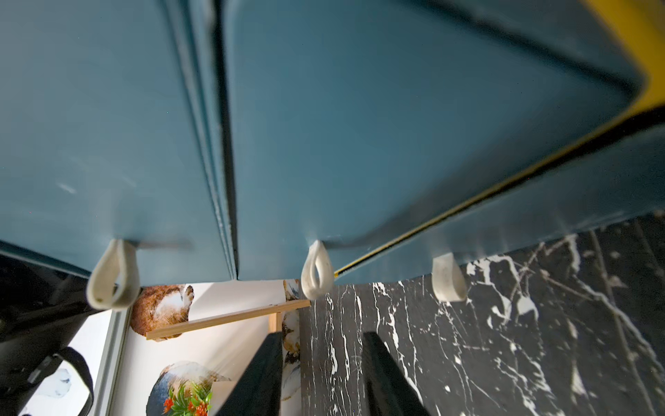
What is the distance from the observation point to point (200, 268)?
125 millimetres

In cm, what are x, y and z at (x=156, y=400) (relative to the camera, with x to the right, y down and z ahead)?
(-37.3, 39.7, 52.1)

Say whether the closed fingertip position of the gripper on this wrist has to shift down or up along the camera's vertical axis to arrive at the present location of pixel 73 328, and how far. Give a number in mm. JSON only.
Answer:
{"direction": "down", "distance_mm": 30}

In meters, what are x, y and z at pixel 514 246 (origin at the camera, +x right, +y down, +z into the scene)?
(0.099, 0.017, 0.119)

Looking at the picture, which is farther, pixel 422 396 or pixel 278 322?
pixel 278 322

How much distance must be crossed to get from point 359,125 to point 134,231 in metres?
0.080

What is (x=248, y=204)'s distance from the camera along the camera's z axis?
6.6 centimetres

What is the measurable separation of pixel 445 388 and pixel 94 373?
0.702 m

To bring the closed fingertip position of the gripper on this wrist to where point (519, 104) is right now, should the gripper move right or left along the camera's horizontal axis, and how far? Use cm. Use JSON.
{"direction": "right", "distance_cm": 3.5}

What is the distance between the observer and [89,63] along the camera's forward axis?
0.034 metres

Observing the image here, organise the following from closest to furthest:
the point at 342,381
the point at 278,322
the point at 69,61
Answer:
the point at 69,61, the point at 342,381, the point at 278,322

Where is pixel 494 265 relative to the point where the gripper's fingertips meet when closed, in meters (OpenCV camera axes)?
(0.106, -0.019, 0.049)

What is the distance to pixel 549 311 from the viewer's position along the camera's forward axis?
117mm

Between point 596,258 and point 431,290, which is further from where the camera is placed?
point 431,290

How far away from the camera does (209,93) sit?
0.038 m

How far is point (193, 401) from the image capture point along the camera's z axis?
45.7cm

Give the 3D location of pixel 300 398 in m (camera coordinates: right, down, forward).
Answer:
(-0.050, 0.402, 0.535)

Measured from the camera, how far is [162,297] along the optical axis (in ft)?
1.881

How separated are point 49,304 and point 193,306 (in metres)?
0.505

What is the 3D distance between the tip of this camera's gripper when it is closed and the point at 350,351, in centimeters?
25.9

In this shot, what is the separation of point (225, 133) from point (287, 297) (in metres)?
0.692

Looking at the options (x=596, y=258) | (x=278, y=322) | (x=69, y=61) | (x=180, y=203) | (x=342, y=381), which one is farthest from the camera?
(x=278, y=322)

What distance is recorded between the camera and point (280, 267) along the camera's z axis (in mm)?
134

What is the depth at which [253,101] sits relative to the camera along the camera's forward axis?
40 mm

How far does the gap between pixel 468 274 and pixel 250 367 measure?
0.495 ft

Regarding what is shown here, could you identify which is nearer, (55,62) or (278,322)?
(55,62)

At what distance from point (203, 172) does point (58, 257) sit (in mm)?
99
